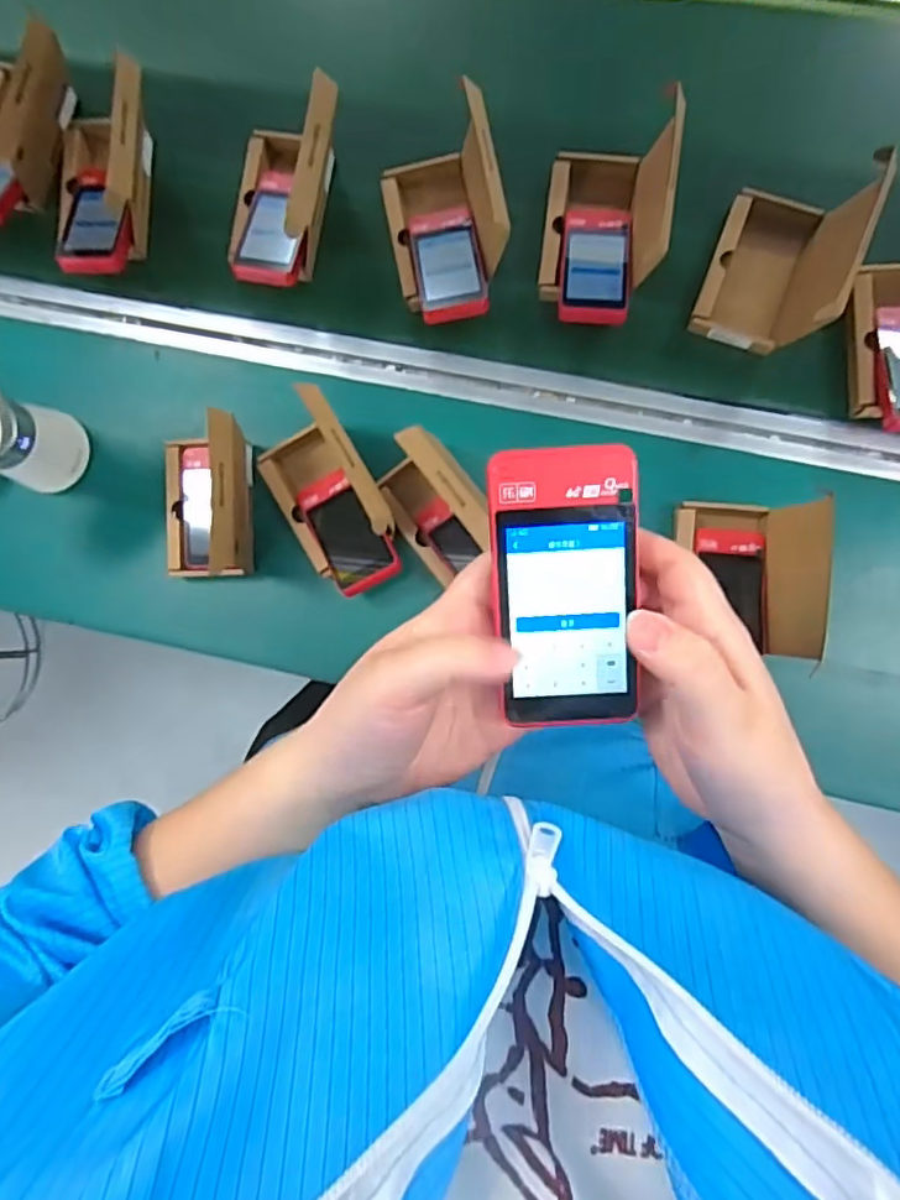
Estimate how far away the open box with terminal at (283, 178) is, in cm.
66.8
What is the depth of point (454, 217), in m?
0.607
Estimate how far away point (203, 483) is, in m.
0.593
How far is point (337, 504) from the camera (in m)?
0.585
